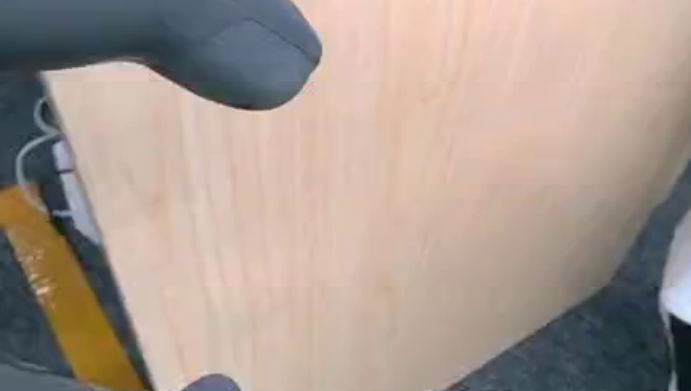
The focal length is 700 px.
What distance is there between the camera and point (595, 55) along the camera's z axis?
488mm

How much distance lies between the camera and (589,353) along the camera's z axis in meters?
0.919

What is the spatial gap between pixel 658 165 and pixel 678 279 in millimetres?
119

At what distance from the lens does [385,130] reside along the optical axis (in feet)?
1.320

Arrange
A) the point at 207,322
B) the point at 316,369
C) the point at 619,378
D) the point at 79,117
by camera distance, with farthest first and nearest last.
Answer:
the point at 619,378
the point at 316,369
the point at 207,322
the point at 79,117

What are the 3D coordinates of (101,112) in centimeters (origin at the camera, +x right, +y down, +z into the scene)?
(-9.9, -3.3, 28.1)

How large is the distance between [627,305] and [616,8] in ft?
2.062

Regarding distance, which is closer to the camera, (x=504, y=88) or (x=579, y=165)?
(x=504, y=88)

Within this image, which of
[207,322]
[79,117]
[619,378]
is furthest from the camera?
[619,378]

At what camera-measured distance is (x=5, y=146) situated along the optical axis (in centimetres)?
105.9

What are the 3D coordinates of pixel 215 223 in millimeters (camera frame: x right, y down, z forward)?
(-70, 15, 368)

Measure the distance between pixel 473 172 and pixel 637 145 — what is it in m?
0.237

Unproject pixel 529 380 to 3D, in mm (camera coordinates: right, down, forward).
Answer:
(234, 237, 880)

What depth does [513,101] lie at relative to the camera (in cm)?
46.6

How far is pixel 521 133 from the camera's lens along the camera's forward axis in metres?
0.503

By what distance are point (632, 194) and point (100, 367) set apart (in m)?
0.647

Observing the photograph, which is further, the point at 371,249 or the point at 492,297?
the point at 492,297

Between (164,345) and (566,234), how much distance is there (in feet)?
1.483

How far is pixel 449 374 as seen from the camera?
2.666ft

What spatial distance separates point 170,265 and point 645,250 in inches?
34.59

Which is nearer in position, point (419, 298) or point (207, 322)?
point (207, 322)

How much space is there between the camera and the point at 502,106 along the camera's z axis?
1.512 ft

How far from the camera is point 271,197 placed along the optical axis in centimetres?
38.0
